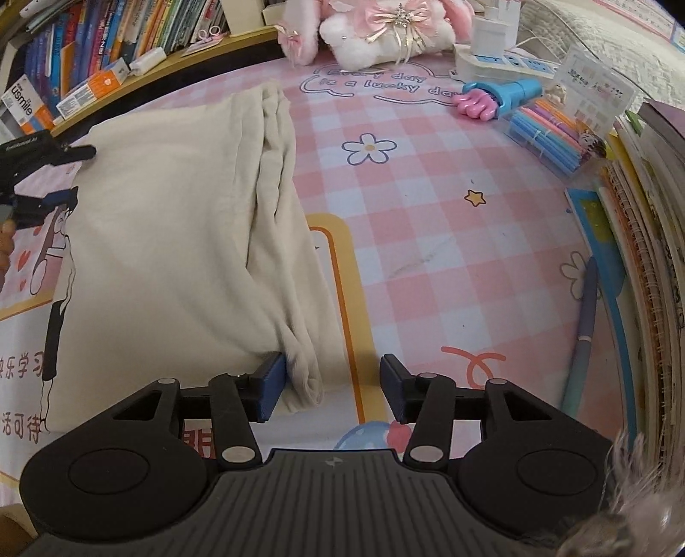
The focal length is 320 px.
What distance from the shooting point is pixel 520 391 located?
0.075 metres

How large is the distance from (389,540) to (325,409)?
127mm

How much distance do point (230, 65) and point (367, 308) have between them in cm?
44.0

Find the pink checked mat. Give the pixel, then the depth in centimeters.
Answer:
(428, 223), 20.2 centimeters

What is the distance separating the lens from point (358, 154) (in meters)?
0.240

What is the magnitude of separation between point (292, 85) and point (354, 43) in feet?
0.282

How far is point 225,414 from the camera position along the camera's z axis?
0.233 ft

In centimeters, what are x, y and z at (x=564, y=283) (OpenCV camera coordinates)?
(15.2, -0.1, 16.8)

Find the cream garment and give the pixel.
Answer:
[171, 239]

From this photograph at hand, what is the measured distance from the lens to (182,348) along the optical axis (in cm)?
15.4

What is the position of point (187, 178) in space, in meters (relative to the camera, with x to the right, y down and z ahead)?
(-0.107, -0.079, 0.211)

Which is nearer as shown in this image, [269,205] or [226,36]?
[269,205]

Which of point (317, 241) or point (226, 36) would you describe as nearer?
point (317, 241)

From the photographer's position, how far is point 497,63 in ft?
0.808

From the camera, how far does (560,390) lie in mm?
141

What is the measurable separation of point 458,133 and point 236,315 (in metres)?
0.230

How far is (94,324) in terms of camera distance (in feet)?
0.553

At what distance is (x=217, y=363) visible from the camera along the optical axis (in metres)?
0.148

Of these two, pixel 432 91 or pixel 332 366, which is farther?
pixel 432 91
